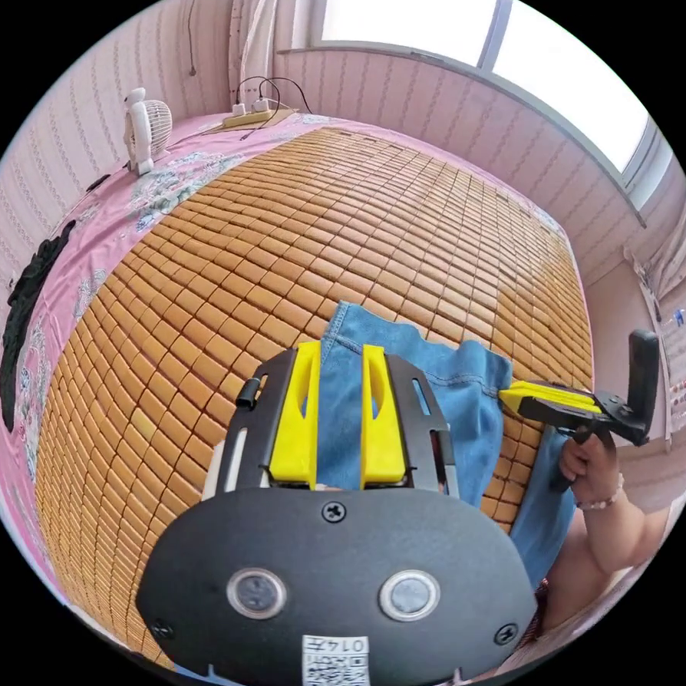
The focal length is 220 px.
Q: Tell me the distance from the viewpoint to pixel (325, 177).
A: 33.8 cm
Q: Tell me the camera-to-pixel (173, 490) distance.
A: 14.2 cm
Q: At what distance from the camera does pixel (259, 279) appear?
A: 23.7 cm
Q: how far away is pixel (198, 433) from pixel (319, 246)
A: 25.5 cm
